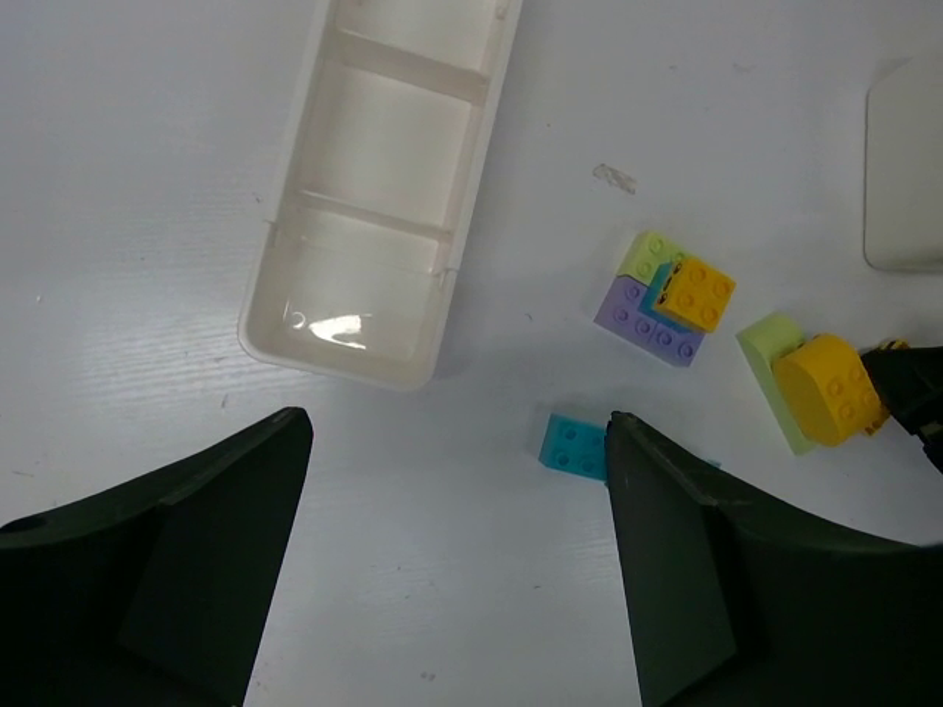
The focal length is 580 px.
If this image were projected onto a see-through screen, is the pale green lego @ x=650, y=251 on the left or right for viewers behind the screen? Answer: left
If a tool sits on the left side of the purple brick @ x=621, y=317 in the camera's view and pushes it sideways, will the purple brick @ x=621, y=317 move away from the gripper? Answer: yes
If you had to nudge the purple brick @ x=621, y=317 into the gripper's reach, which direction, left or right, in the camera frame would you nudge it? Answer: left
